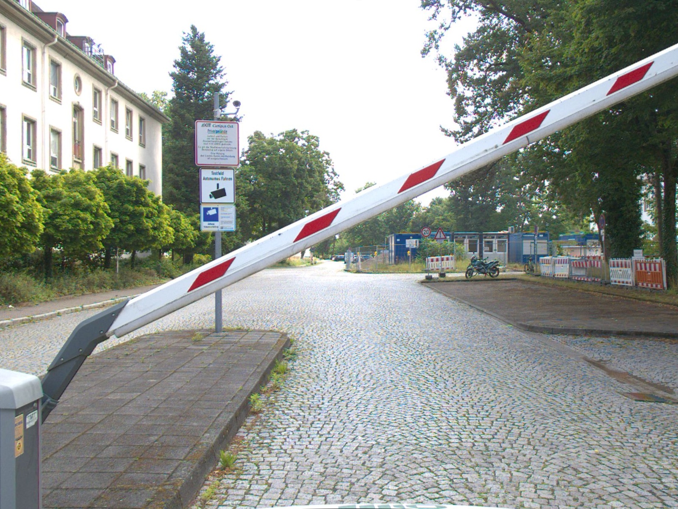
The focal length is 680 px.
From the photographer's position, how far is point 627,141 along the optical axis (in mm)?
23704

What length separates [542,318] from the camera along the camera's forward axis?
17183 millimetres

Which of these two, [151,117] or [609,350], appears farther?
[151,117]

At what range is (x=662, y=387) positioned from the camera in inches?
359

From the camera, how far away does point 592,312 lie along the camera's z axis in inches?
726

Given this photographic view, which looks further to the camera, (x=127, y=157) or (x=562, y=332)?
(x=127, y=157)

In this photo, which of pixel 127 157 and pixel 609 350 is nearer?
pixel 609 350

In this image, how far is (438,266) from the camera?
5020 cm

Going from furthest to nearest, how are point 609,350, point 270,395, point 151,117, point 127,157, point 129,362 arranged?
point 151,117
point 127,157
point 609,350
point 129,362
point 270,395

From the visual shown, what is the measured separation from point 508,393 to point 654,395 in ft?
6.52

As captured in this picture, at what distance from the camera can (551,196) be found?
37658 millimetres

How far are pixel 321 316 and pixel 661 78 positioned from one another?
569 inches

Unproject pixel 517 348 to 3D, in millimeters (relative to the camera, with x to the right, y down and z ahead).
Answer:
(3192, 1609, 12197)

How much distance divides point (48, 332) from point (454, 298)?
15.4 meters

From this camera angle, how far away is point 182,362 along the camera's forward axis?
8.64 meters

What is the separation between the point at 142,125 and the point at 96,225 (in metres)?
27.3

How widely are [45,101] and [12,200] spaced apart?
1798 centimetres

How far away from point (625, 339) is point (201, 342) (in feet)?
26.9

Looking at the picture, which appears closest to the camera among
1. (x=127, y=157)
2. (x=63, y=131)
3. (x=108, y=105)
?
(x=63, y=131)

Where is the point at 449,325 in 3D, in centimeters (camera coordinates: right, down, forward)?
(255, 157, 1576)

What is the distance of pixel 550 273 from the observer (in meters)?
37.1

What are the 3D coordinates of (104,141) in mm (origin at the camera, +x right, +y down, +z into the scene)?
(-14661, -6699, 43086)

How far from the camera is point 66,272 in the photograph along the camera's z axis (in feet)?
94.5
